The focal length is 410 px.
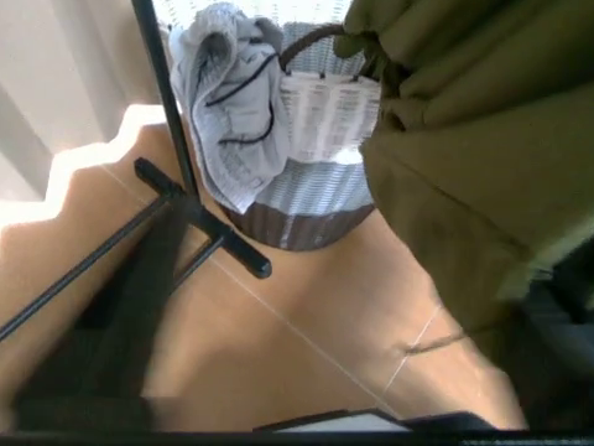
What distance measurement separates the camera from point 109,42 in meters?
0.750

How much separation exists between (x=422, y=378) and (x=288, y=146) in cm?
51.7

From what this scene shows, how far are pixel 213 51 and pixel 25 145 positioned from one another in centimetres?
55.7

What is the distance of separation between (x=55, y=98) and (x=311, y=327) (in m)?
0.640

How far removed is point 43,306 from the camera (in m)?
0.740

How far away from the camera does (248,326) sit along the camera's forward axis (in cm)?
76.0

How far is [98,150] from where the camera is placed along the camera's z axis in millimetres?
875

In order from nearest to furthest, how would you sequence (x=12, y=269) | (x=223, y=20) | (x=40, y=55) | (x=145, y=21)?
(x=223, y=20)
(x=145, y=21)
(x=40, y=55)
(x=12, y=269)

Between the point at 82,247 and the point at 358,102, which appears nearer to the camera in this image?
the point at 358,102

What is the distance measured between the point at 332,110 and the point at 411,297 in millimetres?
476

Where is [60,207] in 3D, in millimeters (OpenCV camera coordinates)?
(-501, -33, 836)

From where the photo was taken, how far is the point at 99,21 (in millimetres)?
710

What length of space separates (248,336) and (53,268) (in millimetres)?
406

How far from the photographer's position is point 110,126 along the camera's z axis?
86.9cm

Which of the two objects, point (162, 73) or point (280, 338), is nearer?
point (162, 73)

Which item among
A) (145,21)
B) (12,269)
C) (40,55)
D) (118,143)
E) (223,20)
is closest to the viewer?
(223,20)

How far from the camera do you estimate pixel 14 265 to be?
2.528 ft

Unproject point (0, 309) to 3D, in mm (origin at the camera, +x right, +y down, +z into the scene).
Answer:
(-553, 161, 733)

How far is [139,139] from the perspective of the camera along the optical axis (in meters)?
0.922

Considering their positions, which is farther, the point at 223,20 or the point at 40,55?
the point at 40,55

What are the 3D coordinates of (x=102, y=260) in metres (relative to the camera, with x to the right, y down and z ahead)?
(-0.384, 0.074, 0.782)

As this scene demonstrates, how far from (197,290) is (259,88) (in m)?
0.475

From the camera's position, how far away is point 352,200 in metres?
0.669
